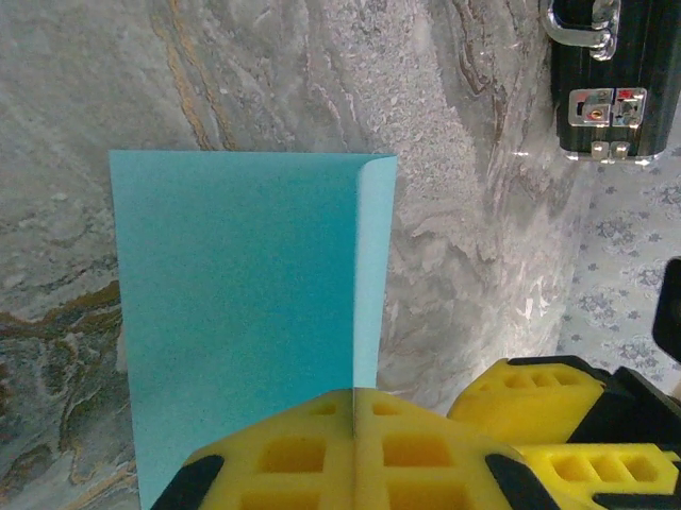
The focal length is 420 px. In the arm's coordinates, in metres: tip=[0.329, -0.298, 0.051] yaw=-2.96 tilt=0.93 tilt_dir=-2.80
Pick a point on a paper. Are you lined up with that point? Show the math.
Paper: pixel (253, 254)
Where the gripper would land if it went straight down: (268, 371)
Error right in the picture ≈ -0.001 m
Error up in the picture ≈ 0.032 m
Picture right, in the arm's axes = (cos(yaw), sin(yaw)) = (cos(-2.96), sin(-2.96)) = (-0.984, -0.181)
Picture up, in the arm's axes = (-sin(yaw), cos(yaw)) = (0.181, -0.984)
Move = error right × picture right + error up × picture up = -0.001 × (-0.984, -0.181) + 0.032 × (0.181, -0.984) = (0.007, -0.031) m
Target = tip + move = (0.329, -0.298) + (0.007, -0.031) = (0.336, -0.329) m
Distance to move = √(0.007² + (-0.031)²) = 0.032 m
Lined up (within 0.02 m)? 0.032 ≥ 0.02, so no
